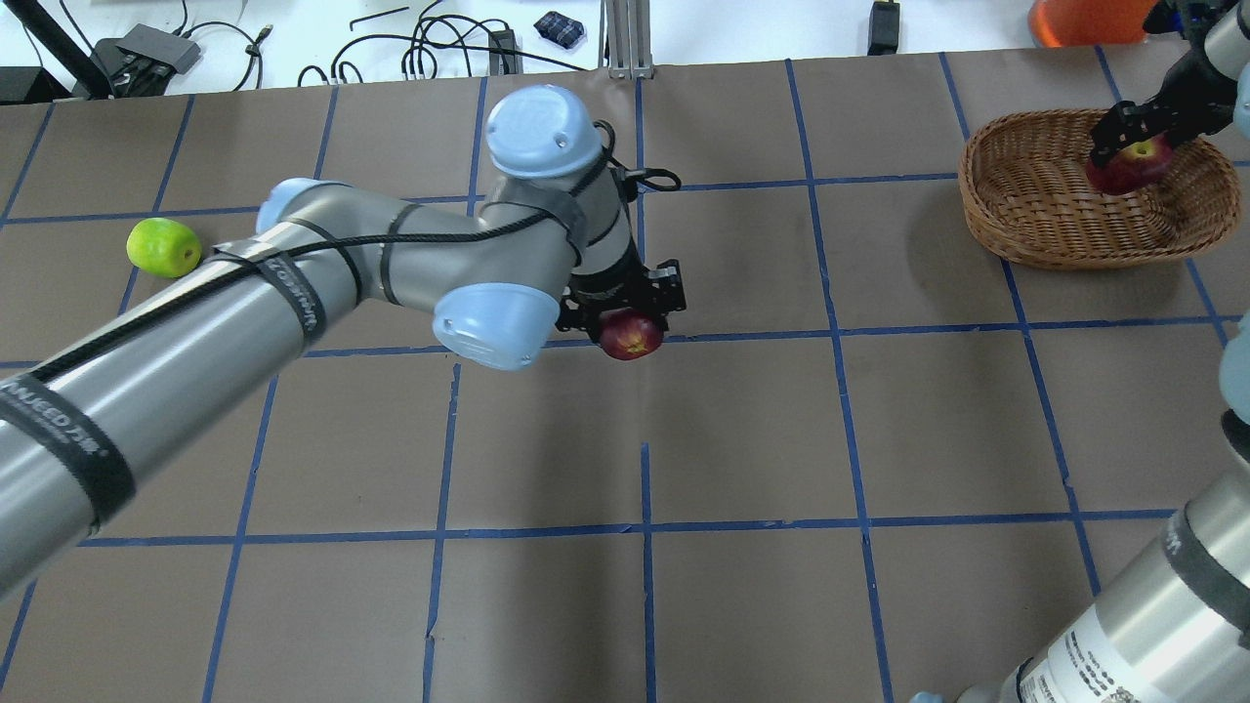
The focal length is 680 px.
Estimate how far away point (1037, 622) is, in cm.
72.3
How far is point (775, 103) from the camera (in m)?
1.033
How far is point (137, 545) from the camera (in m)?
0.808
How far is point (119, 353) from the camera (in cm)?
33.3
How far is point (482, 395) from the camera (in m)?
0.866
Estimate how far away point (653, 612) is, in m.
0.744
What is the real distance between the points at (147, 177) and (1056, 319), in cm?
131.3
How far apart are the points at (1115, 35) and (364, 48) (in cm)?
124.4
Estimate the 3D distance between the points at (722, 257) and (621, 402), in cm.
24.9
